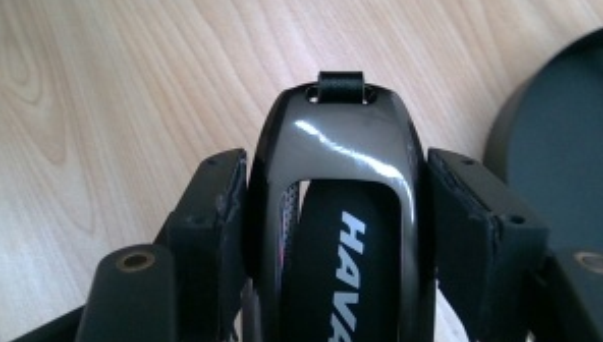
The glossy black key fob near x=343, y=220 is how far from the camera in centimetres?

8.2 centimetres

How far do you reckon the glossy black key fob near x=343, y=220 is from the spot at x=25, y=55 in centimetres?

22.8 centimetres

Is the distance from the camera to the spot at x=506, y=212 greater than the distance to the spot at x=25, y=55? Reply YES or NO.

NO

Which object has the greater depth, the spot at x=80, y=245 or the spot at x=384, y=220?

The spot at x=80, y=245

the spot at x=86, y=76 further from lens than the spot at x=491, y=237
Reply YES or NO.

YES

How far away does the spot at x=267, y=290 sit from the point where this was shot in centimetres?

8.3 centimetres

